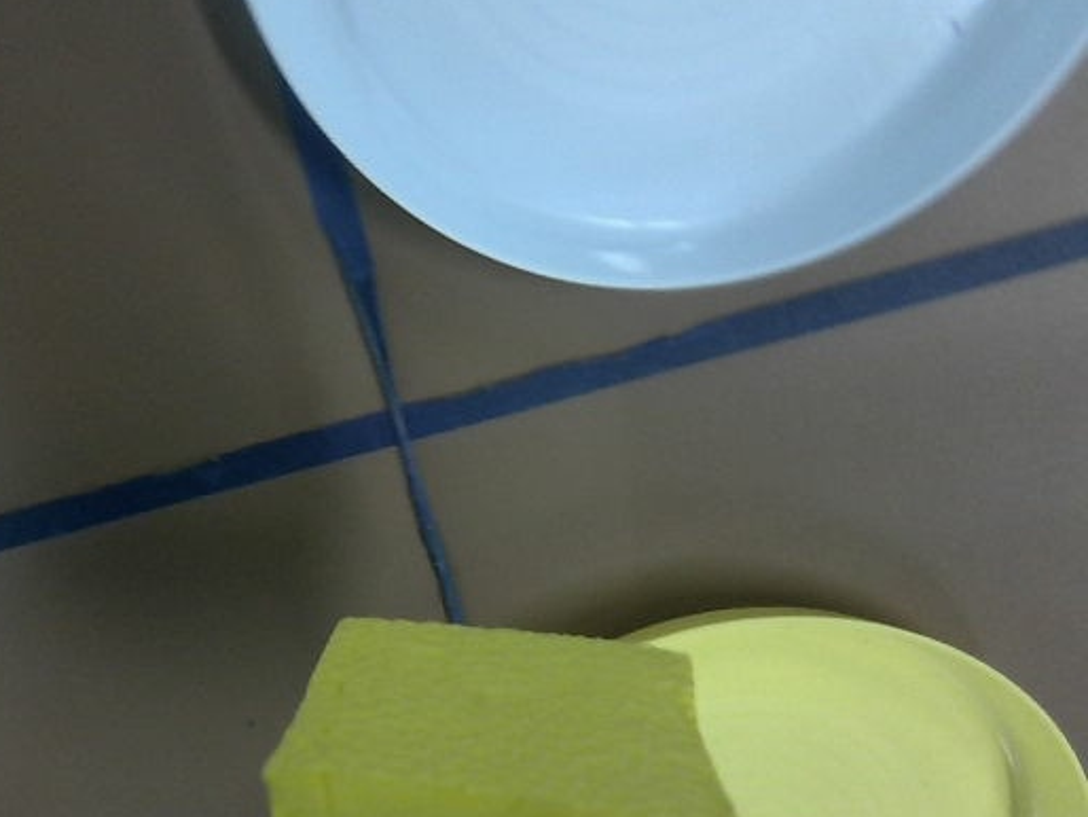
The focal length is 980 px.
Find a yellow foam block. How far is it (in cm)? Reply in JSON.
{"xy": [498, 799], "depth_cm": 12.2}
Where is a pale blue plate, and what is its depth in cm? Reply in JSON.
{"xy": [629, 121], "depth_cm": 22.4}
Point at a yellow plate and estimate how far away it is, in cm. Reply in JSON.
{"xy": [883, 763], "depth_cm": 28.5}
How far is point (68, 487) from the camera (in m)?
0.265
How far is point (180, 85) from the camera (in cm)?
22.8
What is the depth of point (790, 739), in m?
0.283
